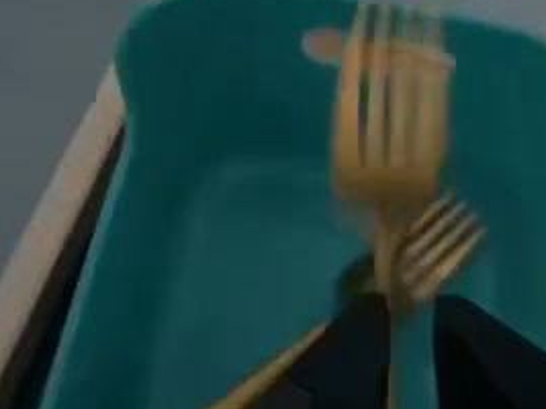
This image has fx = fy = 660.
Input: In terms of depth, which comes first from the camera: the point at 76,23 or the point at 502,123?
Output: The point at 502,123
Input: Give the depth of the point at 180,3 relative to the camera.
Output: 18.7 cm
Input: How far away does the point at 88,125 sit from the point where this was shot?
Output: 25.0 cm
Input: what's the real distance the point at 199,52 to the point at 88,125
Output: 6.7 cm
Input: 40 cm: is the point at 502,244 farther than that from the camera?
Output: No
